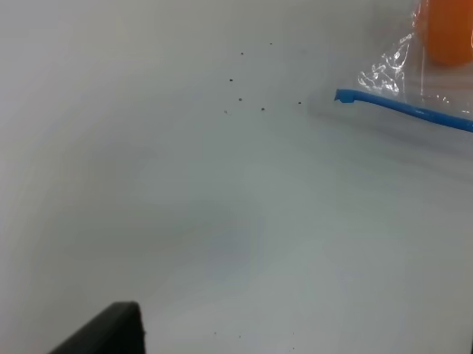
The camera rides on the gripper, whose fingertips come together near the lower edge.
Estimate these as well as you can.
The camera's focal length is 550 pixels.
Along the approach vector, what's the offset from the TCP to the blue strip?
a. 16.8 centimetres b. 40.5 centimetres c. 26.1 centimetres
b
What direction, left or right, puts the gripper in line with the blue strip?
a. left b. right
b
